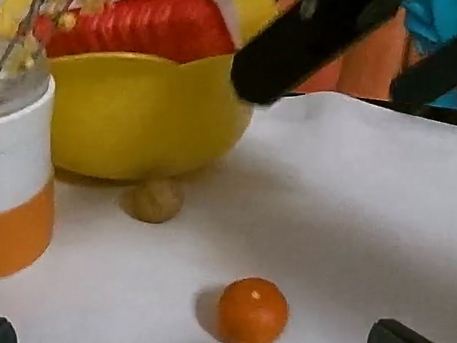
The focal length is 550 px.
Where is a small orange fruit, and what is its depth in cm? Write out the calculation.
Location: (252, 312)
Opposite edges: (218, 312), (288, 312)
Size in pixels = 288 − 218 = 70 px
Real size ≈ 3.1 cm
Distance = focal length × real size ÷ size in pixels = 550 × 3.1 ÷ 70 = 24.4 cm
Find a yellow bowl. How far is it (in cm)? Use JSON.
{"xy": [147, 114], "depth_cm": 29.5}
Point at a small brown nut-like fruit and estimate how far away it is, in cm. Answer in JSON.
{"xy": [155, 201], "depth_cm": 31.3}
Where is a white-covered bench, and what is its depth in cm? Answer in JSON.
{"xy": [409, 210], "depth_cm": 34.6}
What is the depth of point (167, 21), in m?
0.312
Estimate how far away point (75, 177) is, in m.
0.359
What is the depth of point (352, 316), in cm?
26.0
